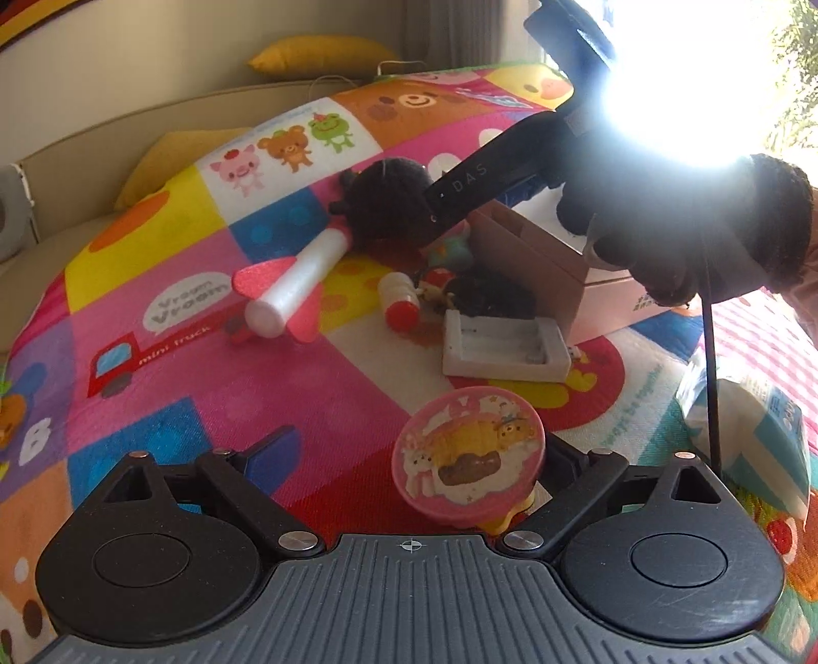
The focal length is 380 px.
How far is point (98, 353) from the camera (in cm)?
24.3
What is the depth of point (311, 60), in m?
0.775
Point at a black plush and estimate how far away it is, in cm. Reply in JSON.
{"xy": [389, 197], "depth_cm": 30.8}
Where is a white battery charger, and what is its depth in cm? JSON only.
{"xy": [504, 348], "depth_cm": 22.8}
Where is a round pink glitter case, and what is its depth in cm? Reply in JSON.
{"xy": [468, 463], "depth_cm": 11.6}
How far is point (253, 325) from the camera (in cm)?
22.6
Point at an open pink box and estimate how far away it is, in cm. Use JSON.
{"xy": [558, 266], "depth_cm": 23.3}
